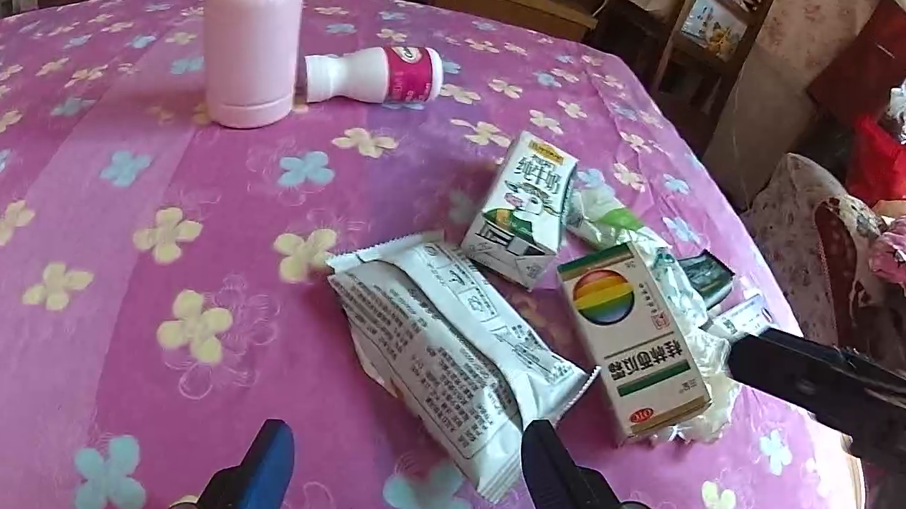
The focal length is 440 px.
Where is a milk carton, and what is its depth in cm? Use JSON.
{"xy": [519, 210], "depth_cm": 22.8}
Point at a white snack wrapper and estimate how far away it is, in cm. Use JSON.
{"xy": [447, 345], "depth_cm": 18.3}
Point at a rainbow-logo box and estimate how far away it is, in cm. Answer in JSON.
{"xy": [634, 340], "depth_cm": 19.7}
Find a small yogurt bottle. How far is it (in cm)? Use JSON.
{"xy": [376, 74], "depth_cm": 30.3}
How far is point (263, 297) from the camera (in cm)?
20.9
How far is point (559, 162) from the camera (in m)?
0.27
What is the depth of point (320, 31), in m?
0.42
